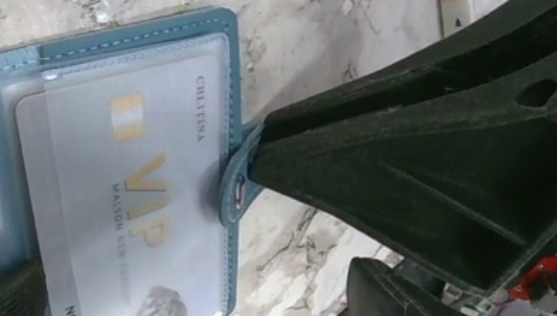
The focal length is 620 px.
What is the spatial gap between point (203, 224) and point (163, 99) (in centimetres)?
4.3

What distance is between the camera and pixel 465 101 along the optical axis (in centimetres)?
16.0

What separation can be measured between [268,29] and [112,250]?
83 millimetres

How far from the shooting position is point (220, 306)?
200 mm

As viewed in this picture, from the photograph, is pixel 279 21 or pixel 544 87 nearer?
pixel 544 87

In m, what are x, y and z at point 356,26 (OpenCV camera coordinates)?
(0.028, -0.048, 0.230)

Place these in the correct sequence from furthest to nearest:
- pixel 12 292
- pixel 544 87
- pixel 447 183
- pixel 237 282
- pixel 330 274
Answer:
pixel 330 274, pixel 237 282, pixel 447 183, pixel 544 87, pixel 12 292

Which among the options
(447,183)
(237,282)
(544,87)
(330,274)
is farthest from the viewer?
(330,274)

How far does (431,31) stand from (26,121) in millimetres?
203

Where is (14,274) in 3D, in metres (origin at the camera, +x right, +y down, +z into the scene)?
(-0.056, 0.025, 0.124)

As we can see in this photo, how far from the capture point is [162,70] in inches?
5.95

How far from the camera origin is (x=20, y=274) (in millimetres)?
126

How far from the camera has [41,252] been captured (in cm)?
13.9

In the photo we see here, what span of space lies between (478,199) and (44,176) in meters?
0.116

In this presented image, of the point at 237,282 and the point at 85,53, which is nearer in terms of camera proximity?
the point at 85,53

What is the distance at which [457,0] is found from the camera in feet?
0.899

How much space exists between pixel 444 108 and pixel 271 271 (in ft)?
0.343

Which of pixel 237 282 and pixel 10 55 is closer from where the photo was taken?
pixel 10 55

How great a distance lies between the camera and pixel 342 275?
29.1cm

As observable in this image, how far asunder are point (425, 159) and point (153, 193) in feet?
0.245

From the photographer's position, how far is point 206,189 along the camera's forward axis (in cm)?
17.6

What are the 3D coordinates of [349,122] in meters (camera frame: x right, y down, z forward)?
(0.019, -0.010, 0.174)

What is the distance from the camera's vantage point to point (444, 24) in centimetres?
28.5
